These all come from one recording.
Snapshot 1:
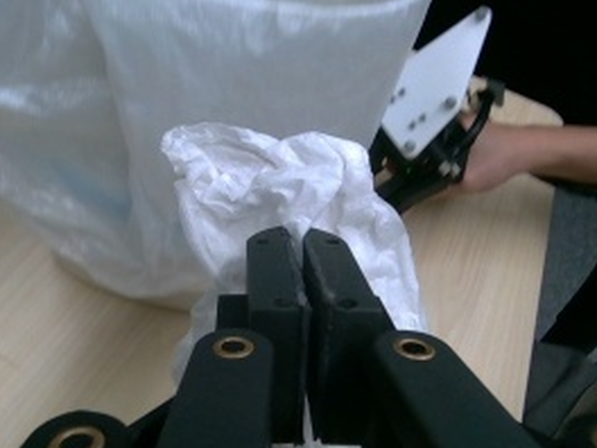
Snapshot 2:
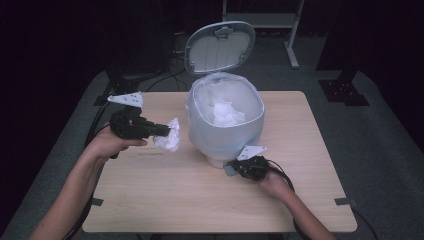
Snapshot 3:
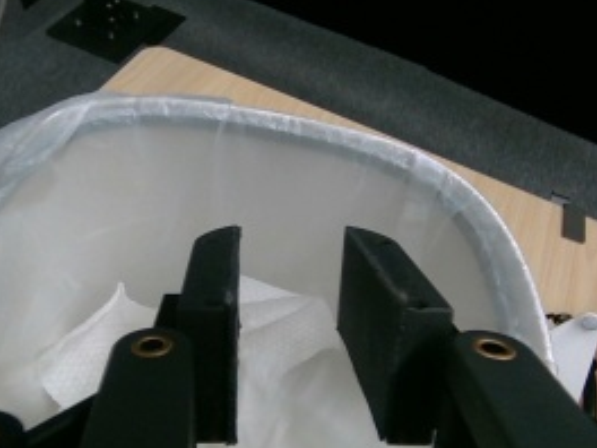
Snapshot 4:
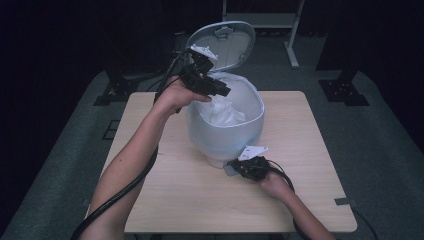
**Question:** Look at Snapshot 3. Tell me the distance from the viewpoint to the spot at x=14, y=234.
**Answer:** about 17.8 centimetres

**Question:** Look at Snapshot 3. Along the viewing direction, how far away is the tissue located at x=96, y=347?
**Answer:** about 22.3 centimetres

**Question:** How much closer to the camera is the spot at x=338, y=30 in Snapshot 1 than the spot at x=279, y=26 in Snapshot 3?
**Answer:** 148.4 centimetres

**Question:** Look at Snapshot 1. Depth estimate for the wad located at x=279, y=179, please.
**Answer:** about 12.7 centimetres

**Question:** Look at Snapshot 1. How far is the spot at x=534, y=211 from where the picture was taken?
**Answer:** about 49.8 centimetres

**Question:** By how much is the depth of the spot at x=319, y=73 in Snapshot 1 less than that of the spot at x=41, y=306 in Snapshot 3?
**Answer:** 2.9 centimetres

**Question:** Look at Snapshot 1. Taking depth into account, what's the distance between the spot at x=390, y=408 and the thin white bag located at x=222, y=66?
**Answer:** about 12.6 centimetres

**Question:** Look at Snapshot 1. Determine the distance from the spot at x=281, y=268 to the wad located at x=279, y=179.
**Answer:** about 4.0 centimetres

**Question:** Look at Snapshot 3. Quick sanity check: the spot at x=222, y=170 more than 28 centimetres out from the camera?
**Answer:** no

